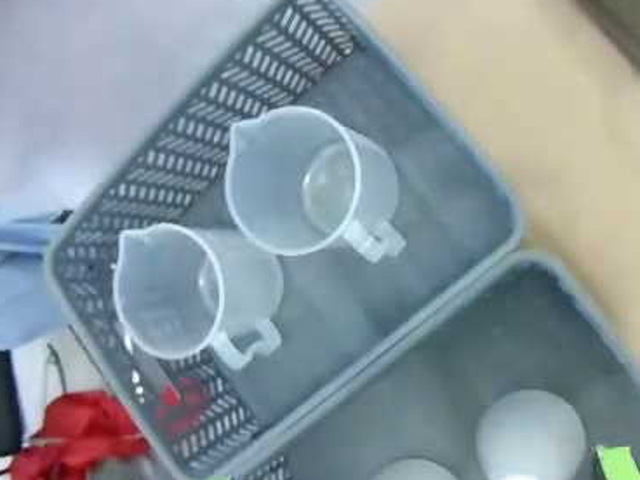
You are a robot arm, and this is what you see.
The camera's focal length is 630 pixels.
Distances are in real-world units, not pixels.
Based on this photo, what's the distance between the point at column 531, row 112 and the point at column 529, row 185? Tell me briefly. Straight line: 5.7 cm.
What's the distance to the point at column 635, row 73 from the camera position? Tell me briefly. The point at column 635, row 73 sits about 43.1 cm away.
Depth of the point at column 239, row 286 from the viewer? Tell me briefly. 44.8 cm or so.
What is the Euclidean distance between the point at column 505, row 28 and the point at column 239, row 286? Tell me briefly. Estimated: 28.6 cm.
